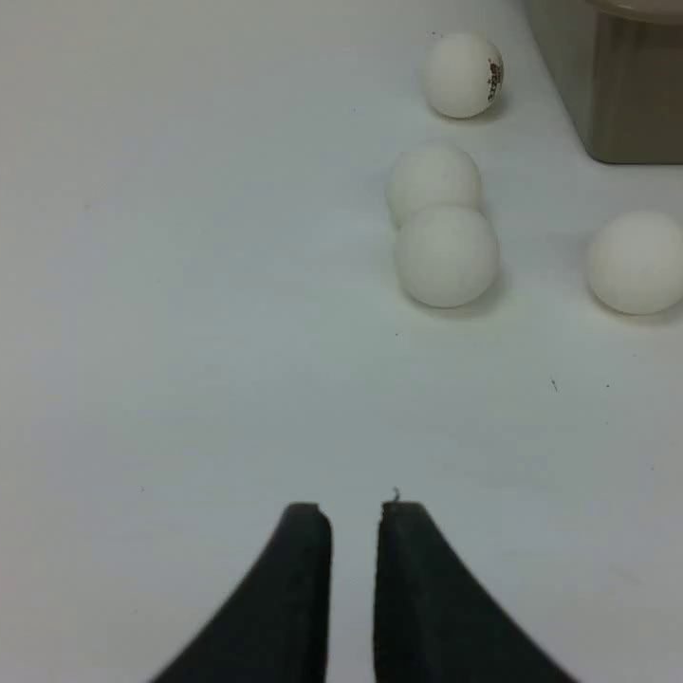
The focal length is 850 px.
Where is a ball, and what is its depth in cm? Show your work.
Position in the image: (640, 249)
Edge pixels: (640, 212), (640, 314)
Size in pixels = 314 - 212 = 102 px
Actual size ~ 3.9 cm
Depth = focal length * actual size / size in pixels = 850 * 3.9 / 102 = 32.5 cm
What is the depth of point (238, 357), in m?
0.31
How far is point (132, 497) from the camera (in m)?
0.27
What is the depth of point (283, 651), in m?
0.08
